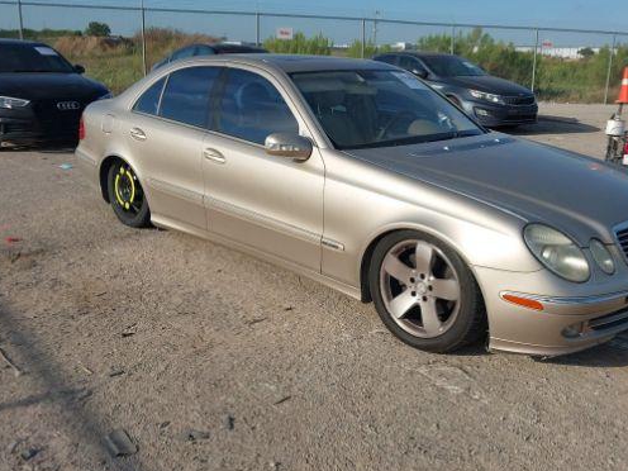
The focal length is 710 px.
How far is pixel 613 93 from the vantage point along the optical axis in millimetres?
24110

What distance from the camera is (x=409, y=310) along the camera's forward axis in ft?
12.6

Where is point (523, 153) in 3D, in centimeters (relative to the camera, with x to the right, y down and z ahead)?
(135, -53, 452)

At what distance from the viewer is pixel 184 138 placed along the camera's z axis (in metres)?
5.01

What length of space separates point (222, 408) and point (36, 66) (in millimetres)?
8665

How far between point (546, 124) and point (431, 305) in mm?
11727

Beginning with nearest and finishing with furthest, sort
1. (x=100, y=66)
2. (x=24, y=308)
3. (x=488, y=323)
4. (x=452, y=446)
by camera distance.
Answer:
(x=452, y=446), (x=488, y=323), (x=24, y=308), (x=100, y=66)

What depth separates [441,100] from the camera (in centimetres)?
519

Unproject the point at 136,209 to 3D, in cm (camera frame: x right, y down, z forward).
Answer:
(-146, -21, 586)

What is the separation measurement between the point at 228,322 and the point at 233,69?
184 cm

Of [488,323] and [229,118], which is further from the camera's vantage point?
[229,118]

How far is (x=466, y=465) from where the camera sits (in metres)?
2.85

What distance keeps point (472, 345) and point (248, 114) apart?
82.1 inches

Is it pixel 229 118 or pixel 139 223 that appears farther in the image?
pixel 139 223

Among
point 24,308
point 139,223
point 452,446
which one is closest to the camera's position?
point 452,446

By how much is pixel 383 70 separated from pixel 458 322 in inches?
90.8

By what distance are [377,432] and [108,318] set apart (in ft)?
6.26

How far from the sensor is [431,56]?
44.8 feet

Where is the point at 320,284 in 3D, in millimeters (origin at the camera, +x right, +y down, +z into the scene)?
(44, 305, 4438)

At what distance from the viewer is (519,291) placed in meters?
3.35

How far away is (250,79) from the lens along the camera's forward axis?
4.79m

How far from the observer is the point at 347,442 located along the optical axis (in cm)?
299

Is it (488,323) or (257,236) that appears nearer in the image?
(488,323)
